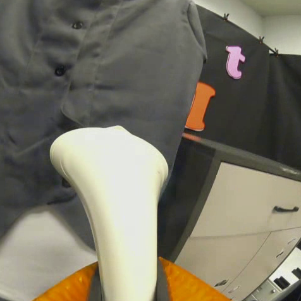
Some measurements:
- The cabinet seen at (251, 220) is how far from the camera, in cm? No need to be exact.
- roughly 39 cm
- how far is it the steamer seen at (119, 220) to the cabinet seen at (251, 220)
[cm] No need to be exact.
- roughly 39 cm
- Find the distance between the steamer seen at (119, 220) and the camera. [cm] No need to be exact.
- roughly 11 cm
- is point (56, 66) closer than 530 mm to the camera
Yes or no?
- yes
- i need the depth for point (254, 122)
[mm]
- roughly 1455 mm
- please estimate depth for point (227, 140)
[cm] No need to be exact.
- roughly 139 cm
